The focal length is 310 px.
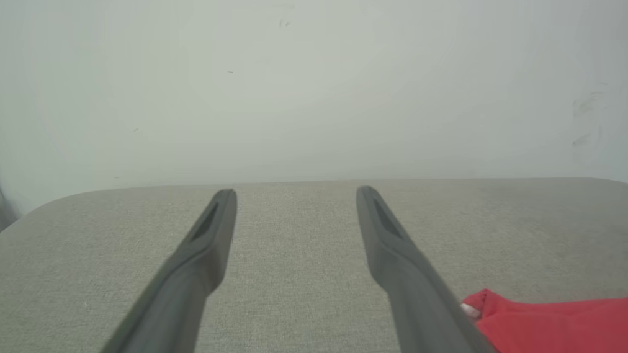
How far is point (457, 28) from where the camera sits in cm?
60.9

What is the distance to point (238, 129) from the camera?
65.9 centimetres

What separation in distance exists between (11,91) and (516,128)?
1.110 metres

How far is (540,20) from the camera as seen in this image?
61.8cm

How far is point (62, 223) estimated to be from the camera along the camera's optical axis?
399 mm

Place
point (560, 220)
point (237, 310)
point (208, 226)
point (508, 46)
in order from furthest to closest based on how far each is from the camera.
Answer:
point (508, 46) > point (560, 220) > point (237, 310) > point (208, 226)

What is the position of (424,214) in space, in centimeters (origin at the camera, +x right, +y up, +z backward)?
(15.1, -5.2, -41.7)

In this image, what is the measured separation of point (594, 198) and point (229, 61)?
689 mm

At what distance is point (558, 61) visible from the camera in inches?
26.02

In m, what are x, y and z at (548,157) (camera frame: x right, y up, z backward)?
(0.602, 0.050, -0.772)

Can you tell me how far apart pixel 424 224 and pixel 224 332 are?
270mm

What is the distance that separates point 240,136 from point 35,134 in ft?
1.445

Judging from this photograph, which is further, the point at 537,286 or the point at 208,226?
the point at 537,286

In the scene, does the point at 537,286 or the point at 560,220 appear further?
the point at 560,220

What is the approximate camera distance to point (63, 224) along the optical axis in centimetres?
39.6

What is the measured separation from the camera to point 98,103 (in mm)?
611

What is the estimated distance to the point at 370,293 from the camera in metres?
0.290
